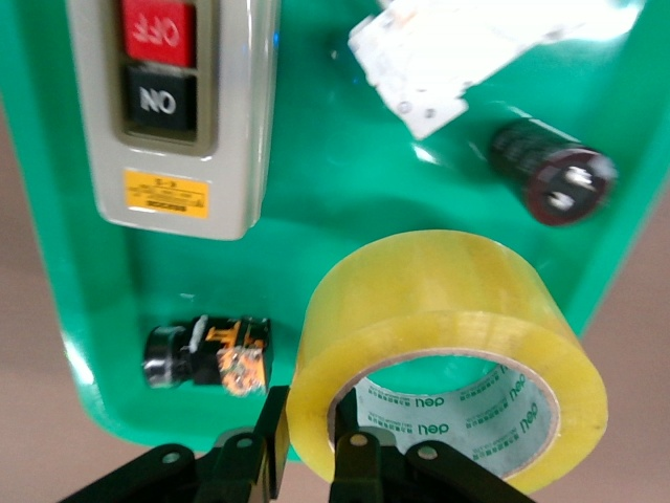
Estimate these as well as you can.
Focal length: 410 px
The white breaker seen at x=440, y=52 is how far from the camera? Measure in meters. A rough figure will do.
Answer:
0.14
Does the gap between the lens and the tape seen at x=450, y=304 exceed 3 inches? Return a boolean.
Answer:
True
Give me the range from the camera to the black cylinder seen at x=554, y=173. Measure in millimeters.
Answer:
141
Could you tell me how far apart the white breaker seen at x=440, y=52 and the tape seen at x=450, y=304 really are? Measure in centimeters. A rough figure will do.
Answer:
9
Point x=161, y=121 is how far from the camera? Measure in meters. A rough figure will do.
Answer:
0.13
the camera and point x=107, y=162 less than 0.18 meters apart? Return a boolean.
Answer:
True
